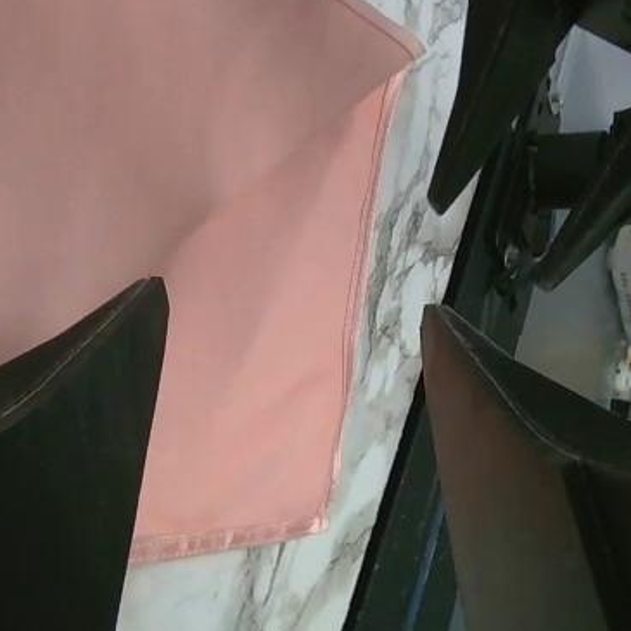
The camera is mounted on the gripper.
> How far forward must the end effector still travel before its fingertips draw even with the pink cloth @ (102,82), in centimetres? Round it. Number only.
9
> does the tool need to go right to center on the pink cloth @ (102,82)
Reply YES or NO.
NO
